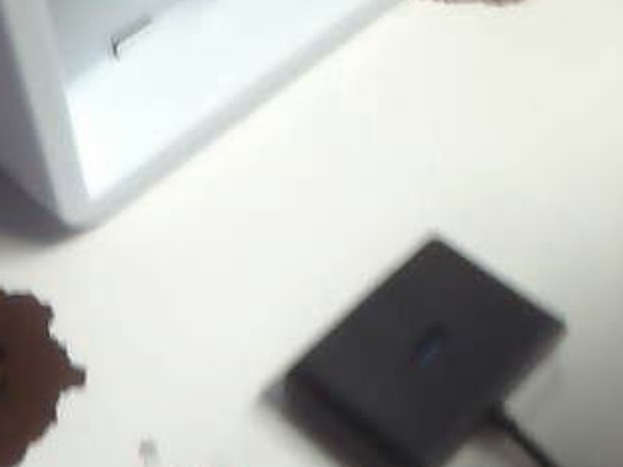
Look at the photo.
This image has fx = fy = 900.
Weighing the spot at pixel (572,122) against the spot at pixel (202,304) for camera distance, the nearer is the spot at pixel (202,304).
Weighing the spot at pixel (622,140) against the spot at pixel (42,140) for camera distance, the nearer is the spot at pixel (42,140).
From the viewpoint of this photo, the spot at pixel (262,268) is 11.6 in away.
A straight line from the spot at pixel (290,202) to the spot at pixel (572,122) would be 4.3 in long.
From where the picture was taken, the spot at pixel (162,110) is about 12.3 in away.
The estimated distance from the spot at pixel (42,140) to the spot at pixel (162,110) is 2.4 in.
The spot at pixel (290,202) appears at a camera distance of 12.3 in.
